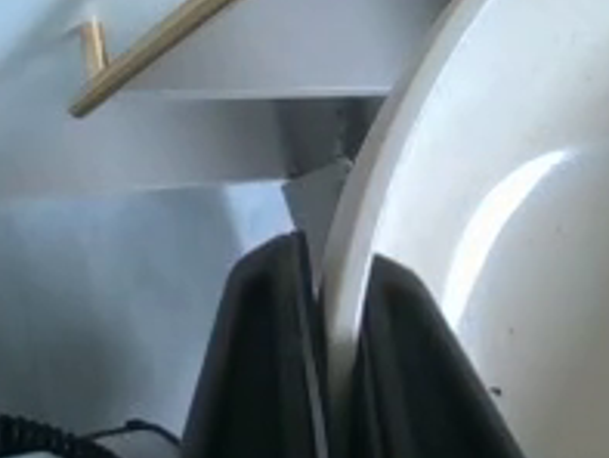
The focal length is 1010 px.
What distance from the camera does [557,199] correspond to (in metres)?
0.156

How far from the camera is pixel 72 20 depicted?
398mm

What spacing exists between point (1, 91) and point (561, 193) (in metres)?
0.365

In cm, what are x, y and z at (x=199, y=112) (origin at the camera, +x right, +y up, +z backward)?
(-9.7, 10.5, -93.1)

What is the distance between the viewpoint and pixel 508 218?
0.153m

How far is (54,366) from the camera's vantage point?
0.964 metres

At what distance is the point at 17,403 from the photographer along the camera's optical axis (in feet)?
3.088

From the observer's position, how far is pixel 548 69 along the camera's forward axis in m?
0.142

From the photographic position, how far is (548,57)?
140 millimetres

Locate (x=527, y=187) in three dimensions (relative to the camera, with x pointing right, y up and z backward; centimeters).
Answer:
(3.3, 0.6, -15.3)

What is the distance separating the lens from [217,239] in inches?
41.98

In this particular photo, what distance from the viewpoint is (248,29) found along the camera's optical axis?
0.649 m

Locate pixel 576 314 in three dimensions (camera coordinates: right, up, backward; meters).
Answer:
(0.043, -0.014, -0.162)

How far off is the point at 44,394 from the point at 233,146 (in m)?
0.299
